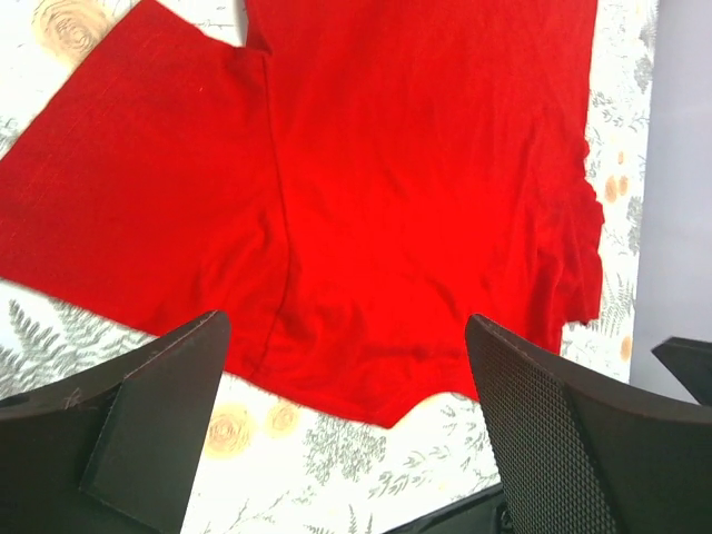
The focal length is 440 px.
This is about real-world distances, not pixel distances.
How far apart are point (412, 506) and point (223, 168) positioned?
32.5 cm

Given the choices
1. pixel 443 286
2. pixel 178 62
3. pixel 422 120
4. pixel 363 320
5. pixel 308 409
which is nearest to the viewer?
pixel 178 62

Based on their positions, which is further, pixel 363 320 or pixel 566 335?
pixel 566 335

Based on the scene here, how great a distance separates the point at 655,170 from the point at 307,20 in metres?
0.622

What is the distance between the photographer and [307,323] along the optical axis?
1.009 feet

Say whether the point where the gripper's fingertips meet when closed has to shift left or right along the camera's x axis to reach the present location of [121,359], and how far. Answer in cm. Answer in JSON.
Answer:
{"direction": "left", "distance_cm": 5.1}

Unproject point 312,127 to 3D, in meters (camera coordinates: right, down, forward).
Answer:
(-0.024, -0.099, 0.299)

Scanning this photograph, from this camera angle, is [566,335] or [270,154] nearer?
[270,154]

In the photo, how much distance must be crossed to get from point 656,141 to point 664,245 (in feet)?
0.523

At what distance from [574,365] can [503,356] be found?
0.019 meters

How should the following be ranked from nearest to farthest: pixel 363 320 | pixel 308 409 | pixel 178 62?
pixel 178 62 < pixel 308 409 < pixel 363 320

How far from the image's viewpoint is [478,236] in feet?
1.364

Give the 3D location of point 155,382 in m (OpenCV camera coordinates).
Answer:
(-0.043, 0.025, 0.096)

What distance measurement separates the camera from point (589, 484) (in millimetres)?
74

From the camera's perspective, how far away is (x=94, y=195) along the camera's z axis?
8.88 inches

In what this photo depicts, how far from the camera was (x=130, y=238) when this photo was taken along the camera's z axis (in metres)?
0.237

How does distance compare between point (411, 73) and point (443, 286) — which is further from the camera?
point (443, 286)

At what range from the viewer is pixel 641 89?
623 millimetres

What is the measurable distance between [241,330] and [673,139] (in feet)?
2.321

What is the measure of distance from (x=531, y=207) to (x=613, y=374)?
0.324 m

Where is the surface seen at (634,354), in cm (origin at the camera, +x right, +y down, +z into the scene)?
(45.3, 13.1, 68.0)

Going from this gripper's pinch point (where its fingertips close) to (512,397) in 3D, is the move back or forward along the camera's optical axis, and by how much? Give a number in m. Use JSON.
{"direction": "back", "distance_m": 0.042}

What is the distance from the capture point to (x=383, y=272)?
1.138 ft

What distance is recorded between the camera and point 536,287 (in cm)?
47.7

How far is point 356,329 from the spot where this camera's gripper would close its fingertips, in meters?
0.187

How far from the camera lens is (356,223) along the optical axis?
1.077 feet

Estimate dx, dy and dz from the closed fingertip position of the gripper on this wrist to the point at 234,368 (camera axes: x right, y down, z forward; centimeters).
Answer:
(-7.0, 4.4, 12.6)
